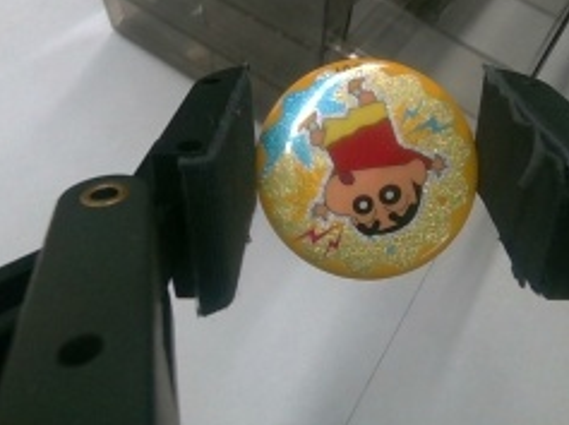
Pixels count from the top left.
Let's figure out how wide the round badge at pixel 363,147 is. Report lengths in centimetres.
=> Approximately 4.0 centimetres
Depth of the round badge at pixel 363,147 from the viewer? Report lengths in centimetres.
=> Approximately 9.4 centimetres
